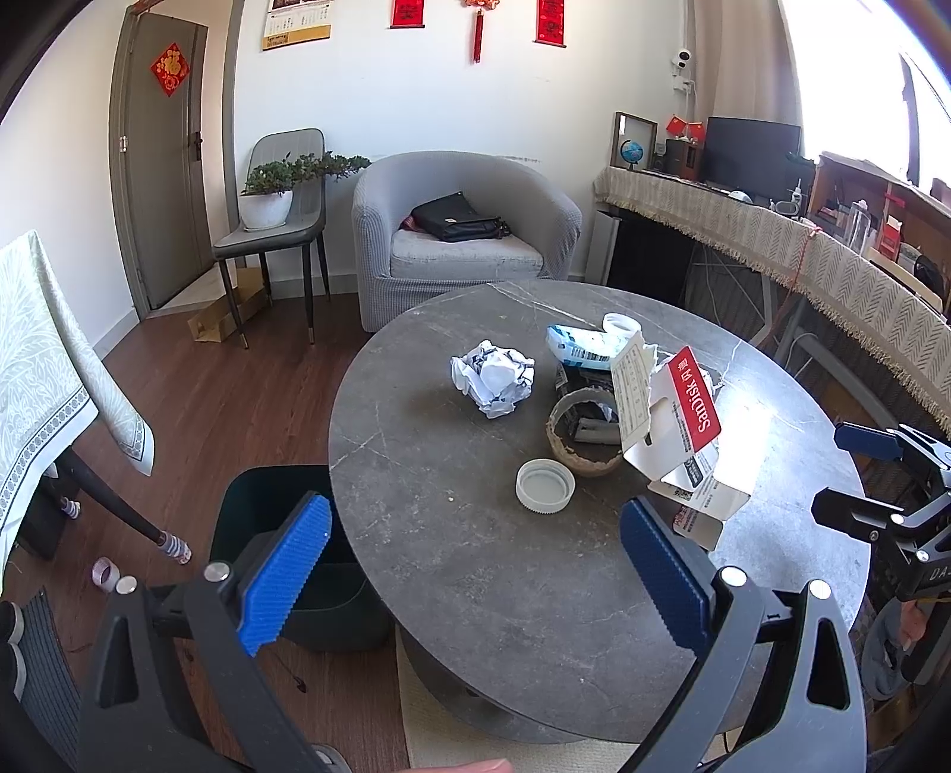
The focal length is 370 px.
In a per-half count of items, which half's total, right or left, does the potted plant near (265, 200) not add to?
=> Right
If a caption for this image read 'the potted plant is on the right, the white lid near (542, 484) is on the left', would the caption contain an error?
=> Yes
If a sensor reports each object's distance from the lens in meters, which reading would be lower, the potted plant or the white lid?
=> The white lid
